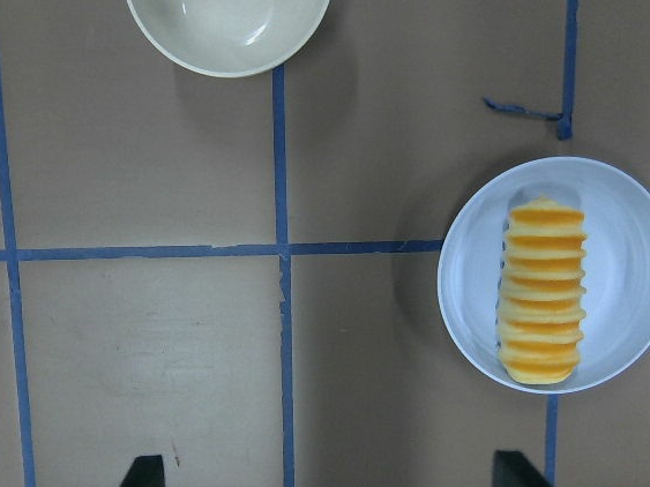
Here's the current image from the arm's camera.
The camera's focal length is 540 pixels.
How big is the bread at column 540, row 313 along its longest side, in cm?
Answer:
15.1 cm
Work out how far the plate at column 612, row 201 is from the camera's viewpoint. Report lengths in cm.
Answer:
45.3 cm
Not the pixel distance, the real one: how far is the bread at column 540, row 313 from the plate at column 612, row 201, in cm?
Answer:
12.1 cm
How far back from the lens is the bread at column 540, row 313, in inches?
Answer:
16.9 in
